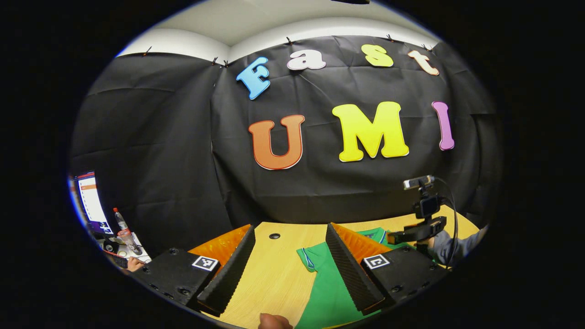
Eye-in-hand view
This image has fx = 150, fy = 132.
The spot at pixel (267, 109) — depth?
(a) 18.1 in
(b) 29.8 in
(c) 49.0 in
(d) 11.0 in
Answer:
b
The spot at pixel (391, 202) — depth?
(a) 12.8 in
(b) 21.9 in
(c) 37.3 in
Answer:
b
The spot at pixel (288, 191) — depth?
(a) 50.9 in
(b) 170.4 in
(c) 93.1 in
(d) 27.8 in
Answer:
d
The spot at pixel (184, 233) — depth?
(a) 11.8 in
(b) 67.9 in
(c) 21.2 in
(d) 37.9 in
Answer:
c
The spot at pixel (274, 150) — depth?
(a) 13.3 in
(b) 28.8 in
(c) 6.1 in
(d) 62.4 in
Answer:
b
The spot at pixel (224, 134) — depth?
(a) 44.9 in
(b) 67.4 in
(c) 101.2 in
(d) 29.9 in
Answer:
d
